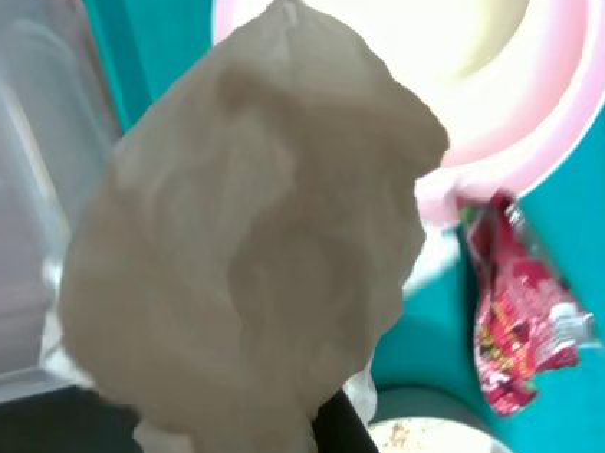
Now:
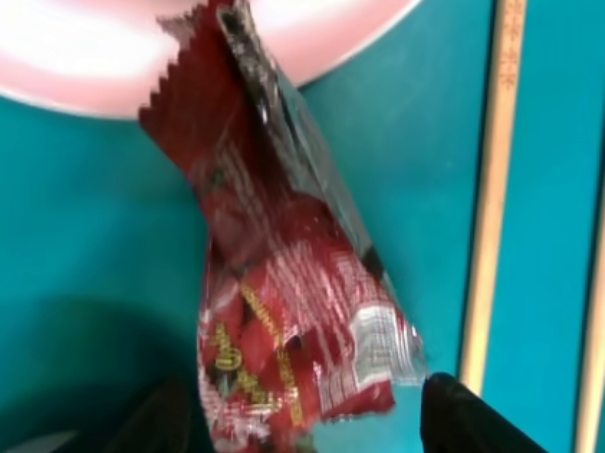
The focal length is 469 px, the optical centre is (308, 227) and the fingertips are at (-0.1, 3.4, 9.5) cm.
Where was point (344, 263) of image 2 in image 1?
[544, 284]
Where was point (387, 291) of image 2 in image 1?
[569, 296]
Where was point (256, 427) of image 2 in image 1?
[501, 376]
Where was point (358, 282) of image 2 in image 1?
[552, 292]
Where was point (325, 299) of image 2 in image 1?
[534, 304]
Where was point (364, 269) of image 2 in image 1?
[557, 288]
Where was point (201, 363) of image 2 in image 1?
[476, 344]
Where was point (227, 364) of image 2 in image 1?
[487, 343]
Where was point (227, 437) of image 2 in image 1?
[488, 382]
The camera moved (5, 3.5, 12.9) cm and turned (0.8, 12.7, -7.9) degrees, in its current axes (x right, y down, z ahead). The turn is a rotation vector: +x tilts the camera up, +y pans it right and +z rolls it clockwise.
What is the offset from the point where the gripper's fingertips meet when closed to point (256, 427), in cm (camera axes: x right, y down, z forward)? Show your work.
Same point in image 1: (501, 376)
Lens distortion: small
Corrected for the turn = (501, 376) rotated by (-0.8, -12.7, 7.9) degrees = (368, 391)
Disparity in x = 368 - 256 = 112 px
Pixels from centre = 368 - 308 = 60 px
Depth = (focal length × move right - pixels from centre × move ahead) / disparity = (469 × 5 - 60 × 12.9) / 112 = (2345 - 774) / 112 = 1571 / 112 = 14.0 cm
Right of the camera = (x - centre x) × depth / focal length = (256 - 308) × 14.0 / 469 = -1.6 cm
Down from the camera = (y - centre y) × depth / focal length = (427 - 227) × 14.0 / 469 = 6.0 cm
Offset = (right, down, depth) - fingertips = (-1.6, 6.0, 14.0) - (-0.1, 3.4, 9.5) = (-1.5, 2.6, 4.5) cm
Would the fingertips close on that exact spot? no
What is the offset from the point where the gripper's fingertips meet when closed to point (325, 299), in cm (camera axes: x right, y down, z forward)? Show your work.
Same point in image 1: (534, 304)
Lens distortion: small
Corrected for the turn = (534, 304) rotated by (-0.8, -12.7, 7.9) degrees = (405, 326)
Disparity in x = 405 - 325 = 80 px
Pixels from centre = 405 - 308 = 97 px
Depth = (focal length × move right - pixels from centre × move ahead) / disparity = (469 × 5 - 97 × 12.9) / 80 = (2345 - 1251.3) / 80 = 1093.7 / 80 = 13.7 cm
Right of the camera = (x - centre x) × depth / focal length = (325 - 308) × 13.7 / 469 = 0.5 cm
Down from the camera = (y - centre y) × depth / focal length = (299 - 227) × 13.7 / 469 = 2.1 cm
Offset = (right, down, depth) - fingertips = (0.5, 2.1, 13.7) - (-0.1, 3.4, 9.5) = (0.6, -1.3, 4.2) cm
Would the fingertips close on that exact spot? no
